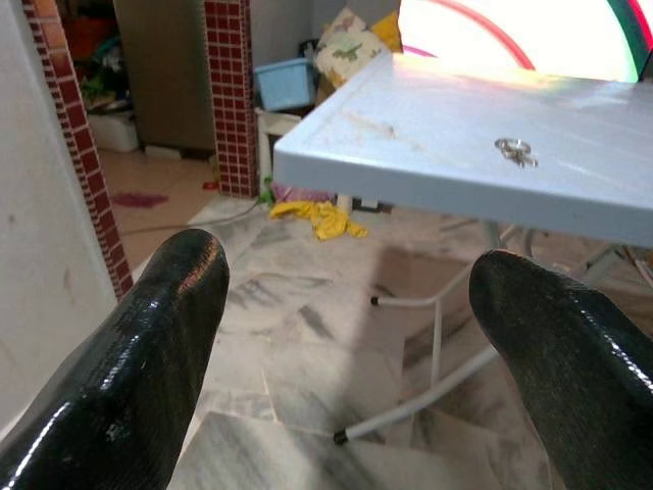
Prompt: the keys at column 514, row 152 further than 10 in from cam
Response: Yes

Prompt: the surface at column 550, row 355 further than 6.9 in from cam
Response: No

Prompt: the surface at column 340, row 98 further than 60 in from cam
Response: No

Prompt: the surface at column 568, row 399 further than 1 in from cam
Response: Yes

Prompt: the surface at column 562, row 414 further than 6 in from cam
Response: No

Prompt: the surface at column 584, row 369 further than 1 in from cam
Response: Yes

